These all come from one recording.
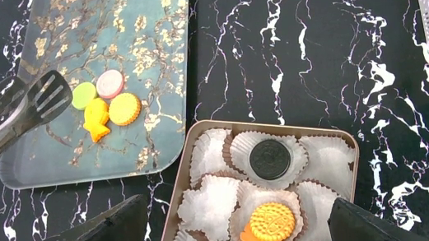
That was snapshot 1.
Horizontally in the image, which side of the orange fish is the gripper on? Right
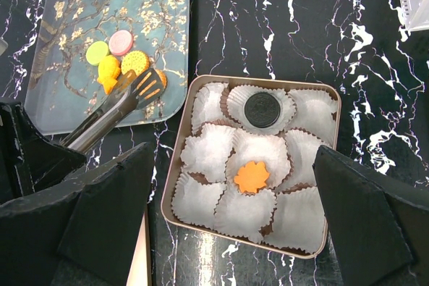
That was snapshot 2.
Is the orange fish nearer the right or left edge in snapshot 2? Left
